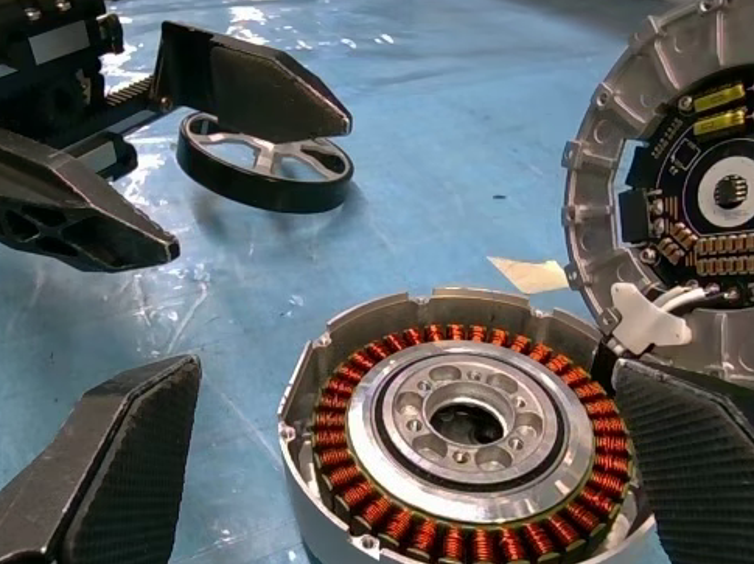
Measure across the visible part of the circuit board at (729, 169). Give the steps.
Real size ≈ 4.6 cm
Edge pixels: (729, 70), (729, 302)
Apparent size = 302 − 70 = 232 px
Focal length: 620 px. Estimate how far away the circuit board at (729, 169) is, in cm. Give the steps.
Depth = focal length × real size ÷ apparent size = 620 × 4.6 ÷ 232 = 12.3 cm
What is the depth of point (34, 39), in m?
0.17
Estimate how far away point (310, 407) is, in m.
0.16
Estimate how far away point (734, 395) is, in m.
0.08
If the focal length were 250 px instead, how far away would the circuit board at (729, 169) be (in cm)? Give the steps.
Depth = focal length × real size ÷ apparent size = 250 × 4.6 ÷ 232 = 5.0 cm
